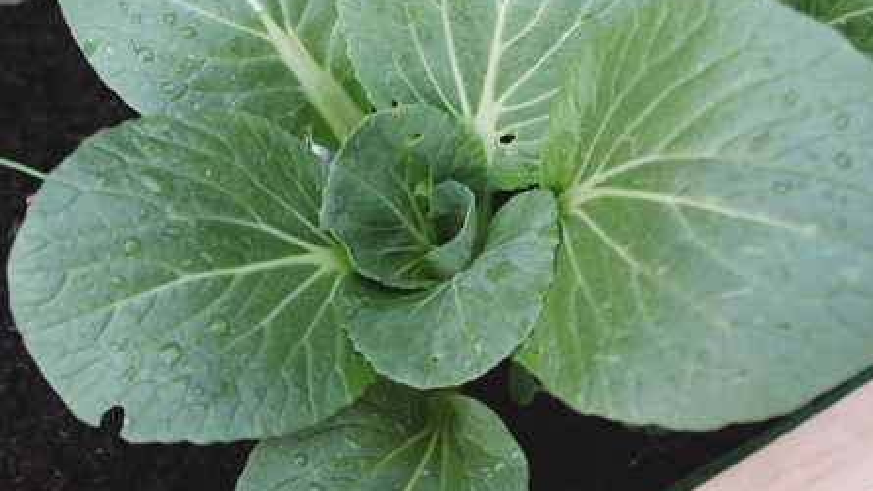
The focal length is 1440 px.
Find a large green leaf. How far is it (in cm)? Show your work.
Pixel: (728, 217)
Edges: (654, 421), (803, 16)
Apparent size = √((803 - 654)² + (421 - 16)²) = 432 px
Real size ≈ 10.1 cm
Depth = focal length × real size / apparent size = 1440 × 10.1 / 432 = 33.7 cm
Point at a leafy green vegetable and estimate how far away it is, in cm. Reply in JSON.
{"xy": [503, 95], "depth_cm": 41.6}
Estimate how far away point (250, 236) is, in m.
0.386
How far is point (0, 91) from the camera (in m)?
0.531
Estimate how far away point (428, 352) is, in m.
0.370
